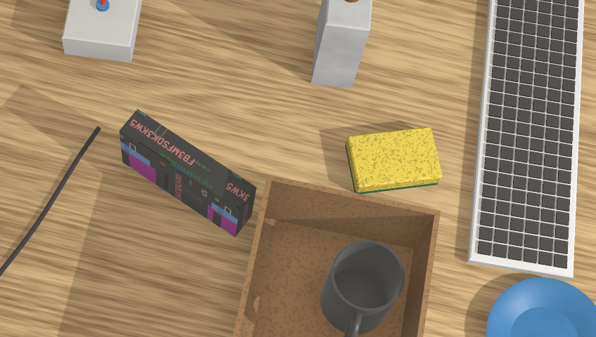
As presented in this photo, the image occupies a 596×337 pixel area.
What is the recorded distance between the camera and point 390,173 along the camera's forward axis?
53.09 inches

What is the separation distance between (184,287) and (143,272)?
53 mm

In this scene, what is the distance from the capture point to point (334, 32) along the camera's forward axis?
4.246ft

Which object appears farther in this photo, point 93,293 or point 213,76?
point 213,76

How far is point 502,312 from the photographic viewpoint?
130.6 cm

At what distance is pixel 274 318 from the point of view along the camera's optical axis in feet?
4.21

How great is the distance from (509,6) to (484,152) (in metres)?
0.22

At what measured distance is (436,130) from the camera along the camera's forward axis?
1409 millimetres

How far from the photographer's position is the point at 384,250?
4.045 ft

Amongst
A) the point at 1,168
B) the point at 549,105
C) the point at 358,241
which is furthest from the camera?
the point at 549,105

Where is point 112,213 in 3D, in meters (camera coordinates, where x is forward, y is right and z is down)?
(1.319, -0.224, 0.054)

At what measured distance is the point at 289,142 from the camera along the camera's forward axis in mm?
1380

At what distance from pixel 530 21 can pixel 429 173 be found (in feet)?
0.92

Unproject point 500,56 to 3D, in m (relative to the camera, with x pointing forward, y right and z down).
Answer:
(1.443, 0.267, -0.148)

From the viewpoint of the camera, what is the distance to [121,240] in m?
1.31

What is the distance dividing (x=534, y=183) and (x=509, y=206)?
0.151 feet

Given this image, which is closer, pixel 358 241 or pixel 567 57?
pixel 358 241
